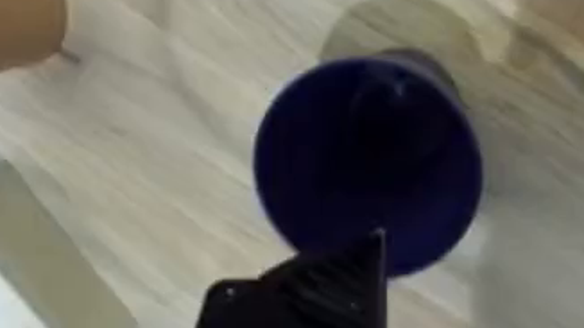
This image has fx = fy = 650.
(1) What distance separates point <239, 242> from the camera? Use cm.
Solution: Around 34.9 cm.
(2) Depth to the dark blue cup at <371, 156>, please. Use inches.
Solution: The camera is 11.9 in from the dark blue cup at <371, 156>.
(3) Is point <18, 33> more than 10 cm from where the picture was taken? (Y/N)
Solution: Y.
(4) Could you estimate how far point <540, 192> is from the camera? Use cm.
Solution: Point <540, 192> sits about 29.8 cm away.
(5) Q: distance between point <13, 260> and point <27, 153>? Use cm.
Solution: 6.0 cm
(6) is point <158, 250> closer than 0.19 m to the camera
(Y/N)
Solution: N.
